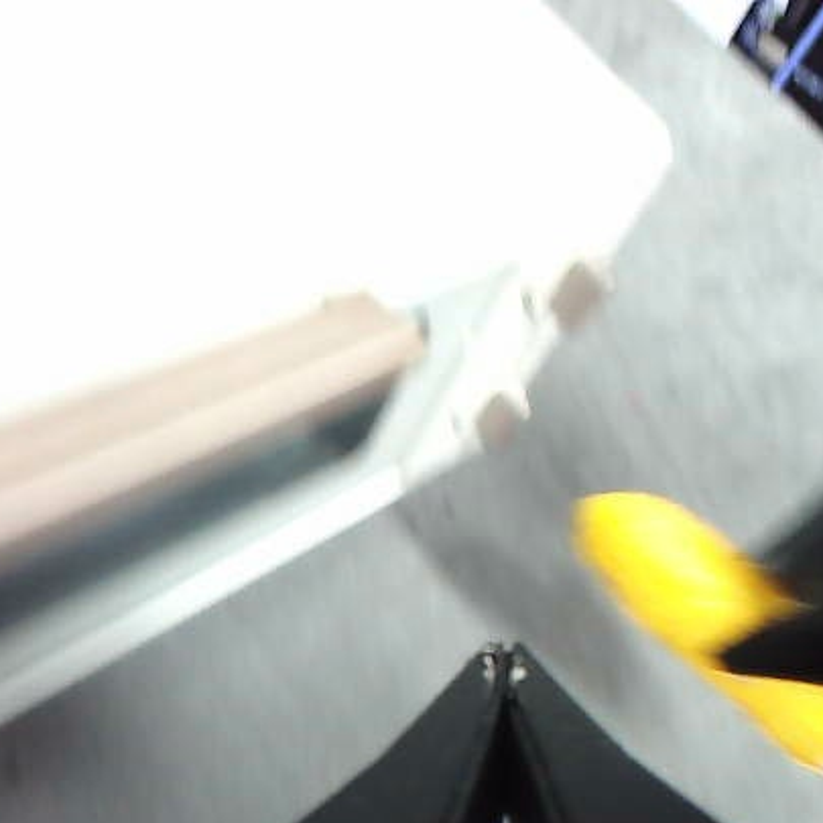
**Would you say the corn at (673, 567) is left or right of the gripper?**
From what I can see, right.

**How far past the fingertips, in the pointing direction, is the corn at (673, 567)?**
16.7 cm more.

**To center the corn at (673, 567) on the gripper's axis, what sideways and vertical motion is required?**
You'd move 5.5 cm right and 5.8 cm down.

